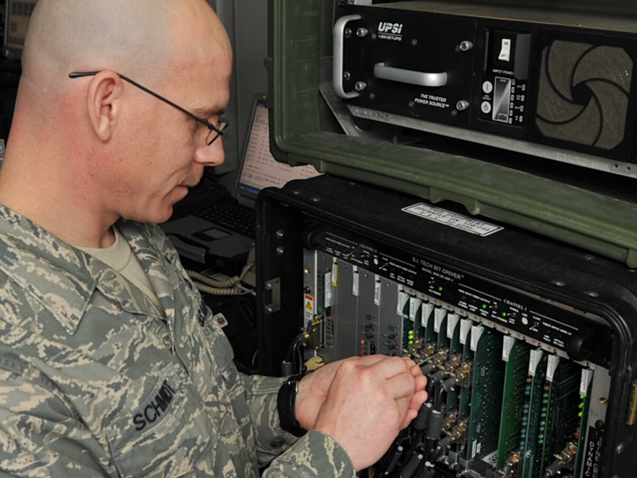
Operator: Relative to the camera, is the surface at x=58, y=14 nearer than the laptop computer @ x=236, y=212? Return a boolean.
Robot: true
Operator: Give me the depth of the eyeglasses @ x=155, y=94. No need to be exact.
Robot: It's about 133 centimetres away.
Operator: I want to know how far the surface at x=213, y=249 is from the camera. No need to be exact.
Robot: The camera is 222 centimetres from the surface at x=213, y=249.
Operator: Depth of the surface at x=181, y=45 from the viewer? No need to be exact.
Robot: 133 centimetres or so.
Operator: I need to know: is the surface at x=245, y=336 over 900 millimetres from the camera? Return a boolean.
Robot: true
